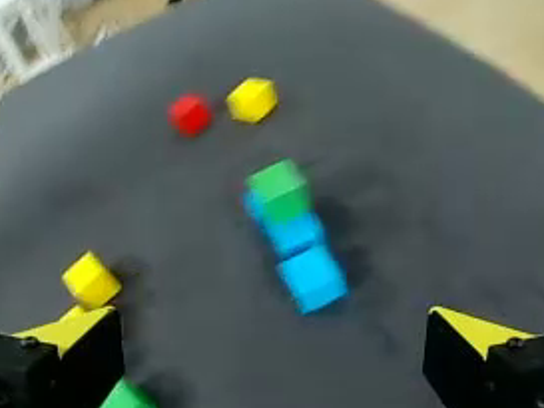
Input: what's the gap in depth from the surface at 521,168 to the surface at 118,200
Don't use digits.
Output: Nine centimetres.
Input: Is the surface at 132,18 less than 680 centimetres out from the lens? Return a boolean.
Output: True
Input: Okay, the surface at 477,132 versus the surface at 196,4: which one's closer to the camera?
Output: The surface at 477,132.
Input: How far apart are the surface at 327,235 and the surface at 477,132 in real space, point to point? Don't use digits.
Output: Eighteen centimetres.
Input: What's the distance to the surface at 327,235 from the camera position? Don't use digits.
Output: Thirty-four centimetres.
Input: What's the depth of the surface at 116,251 in this frame? Don't use digits.
Output: Thirty-seven centimetres.
